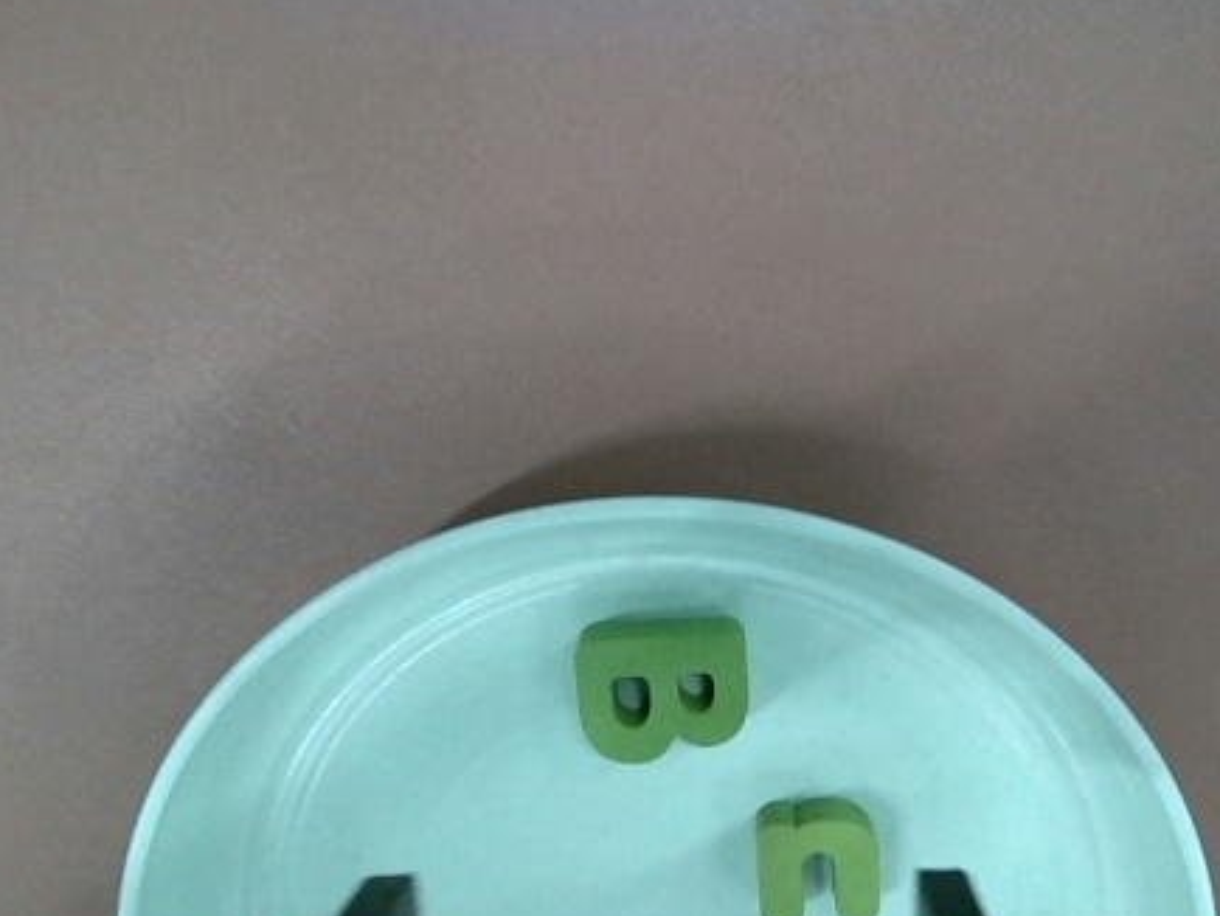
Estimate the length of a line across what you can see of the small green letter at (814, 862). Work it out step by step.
Actual span ~ 2.2 cm
Opposite edges: (761, 865), (879, 860)
Span in the image = sqrt((879 - 761)**2 + (865 - 860)**2) = 118 px
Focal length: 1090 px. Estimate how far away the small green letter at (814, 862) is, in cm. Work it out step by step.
Distance from the camera = focal length * actual span / span in the image = 1090 * 2.2 / 118 = 20.3 cm
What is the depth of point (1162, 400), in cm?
19.6
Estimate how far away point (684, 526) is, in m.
0.18
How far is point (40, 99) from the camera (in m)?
0.18
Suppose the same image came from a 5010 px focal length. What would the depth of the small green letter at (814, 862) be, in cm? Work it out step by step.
Distance from the camera = focal length * actual span / span in the image = 5010 * 2.2 / 118 = 93.4 cm
